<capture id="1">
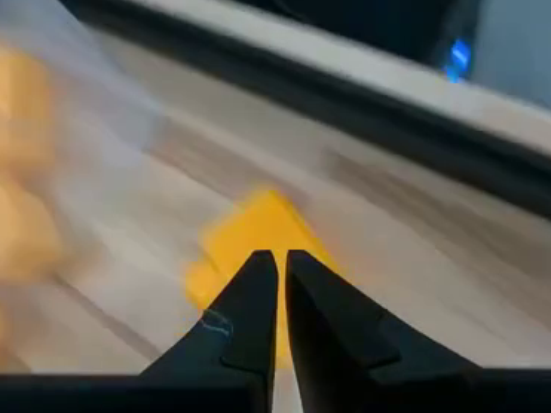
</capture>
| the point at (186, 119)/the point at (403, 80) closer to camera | The point at (403, 80). |
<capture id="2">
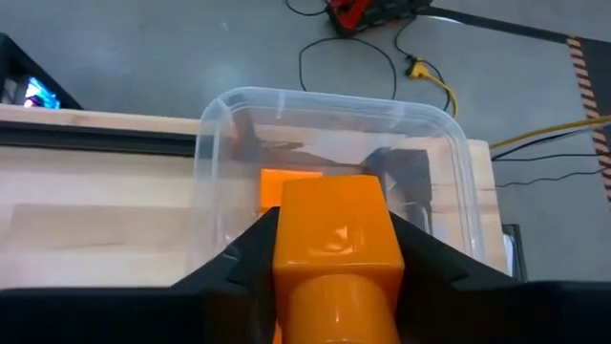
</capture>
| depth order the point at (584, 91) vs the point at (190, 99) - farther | The point at (584, 91). |
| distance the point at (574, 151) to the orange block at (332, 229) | 2043 mm. |
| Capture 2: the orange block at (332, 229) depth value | 78 mm. |
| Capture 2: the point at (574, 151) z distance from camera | 1580 mm. |
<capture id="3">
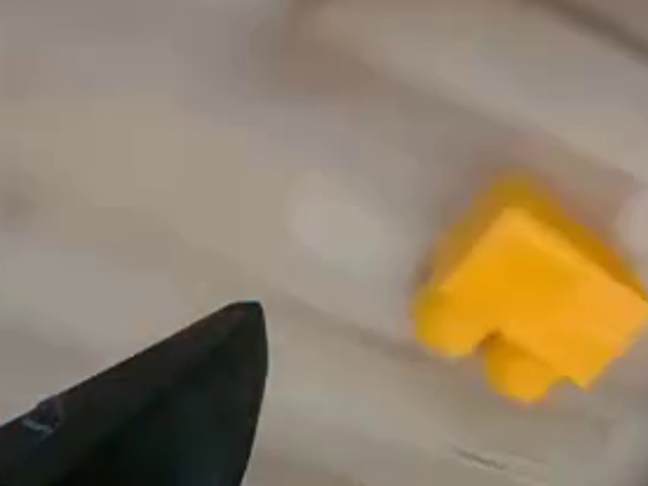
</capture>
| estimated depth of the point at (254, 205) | 265 mm. |
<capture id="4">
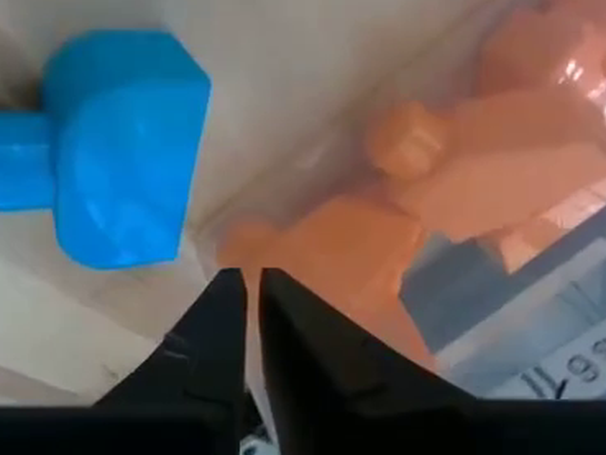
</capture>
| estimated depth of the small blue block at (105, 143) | 136 mm. |
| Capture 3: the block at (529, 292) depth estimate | 234 mm. |
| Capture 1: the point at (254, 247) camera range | 177 mm. |
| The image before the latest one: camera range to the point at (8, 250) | 279 mm. |
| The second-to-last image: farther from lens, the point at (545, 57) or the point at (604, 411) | The point at (604, 411). |
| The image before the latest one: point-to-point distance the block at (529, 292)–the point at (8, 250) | 174 mm. |
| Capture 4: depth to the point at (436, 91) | 219 mm. |
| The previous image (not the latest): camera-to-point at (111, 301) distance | 285 mm. |
